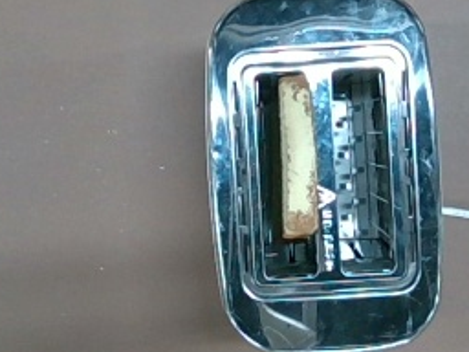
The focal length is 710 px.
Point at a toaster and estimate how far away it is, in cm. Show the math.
Pixel: (325, 173)
Edges: (209, 184), (438, 176)
Span in pixels = √((438 − 209)² + (184 − 176)²) = 229 px
Real span ≈ 15.5 cm
Distance from the camera = focal length × real span ÷ span in pixels = 710 × 15.5 ÷ 229 = 48.1 cm
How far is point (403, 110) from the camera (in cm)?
47.8
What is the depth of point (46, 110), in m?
0.66
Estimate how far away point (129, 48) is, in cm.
66.0
